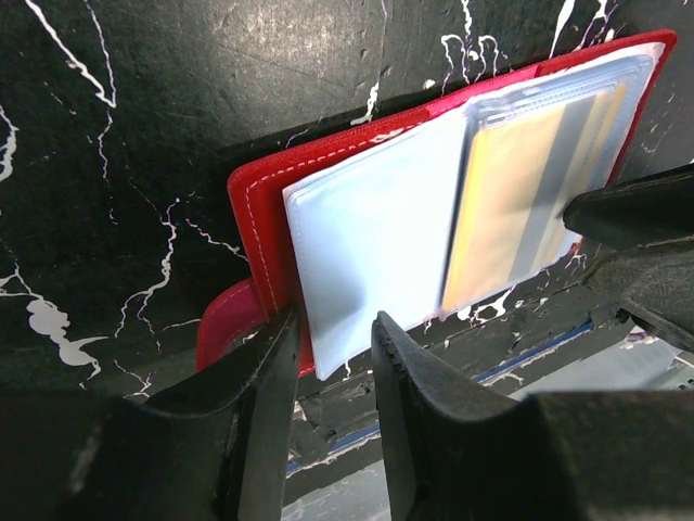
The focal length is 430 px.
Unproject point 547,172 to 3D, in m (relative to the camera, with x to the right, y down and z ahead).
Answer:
(0.074, -0.033, 0.151)

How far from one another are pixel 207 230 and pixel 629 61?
0.471ft

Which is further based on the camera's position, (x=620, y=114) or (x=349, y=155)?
(x=620, y=114)

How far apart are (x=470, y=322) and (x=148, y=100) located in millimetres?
190

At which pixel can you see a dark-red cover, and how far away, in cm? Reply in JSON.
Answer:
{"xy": [258, 206], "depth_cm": 10.6}

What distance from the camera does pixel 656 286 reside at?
0.417 feet

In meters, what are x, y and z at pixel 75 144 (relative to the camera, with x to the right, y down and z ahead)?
(-0.055, -0.025, 0.087)

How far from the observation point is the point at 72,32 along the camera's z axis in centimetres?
7.6

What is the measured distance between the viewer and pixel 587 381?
0.454 meters

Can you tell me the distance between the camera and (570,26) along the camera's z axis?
0.129 m

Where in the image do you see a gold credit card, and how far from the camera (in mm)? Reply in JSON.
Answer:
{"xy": [510, 206], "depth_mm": 155}

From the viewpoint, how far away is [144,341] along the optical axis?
13.0cm

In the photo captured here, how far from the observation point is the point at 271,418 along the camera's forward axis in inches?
3.57

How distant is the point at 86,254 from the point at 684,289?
167mm

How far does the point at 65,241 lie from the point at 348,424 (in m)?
0.187

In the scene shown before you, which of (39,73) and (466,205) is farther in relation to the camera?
(466,205)

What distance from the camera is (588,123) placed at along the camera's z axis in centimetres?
14.4

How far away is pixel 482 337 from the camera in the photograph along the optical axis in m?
0.251

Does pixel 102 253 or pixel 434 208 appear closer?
pixel 102 253
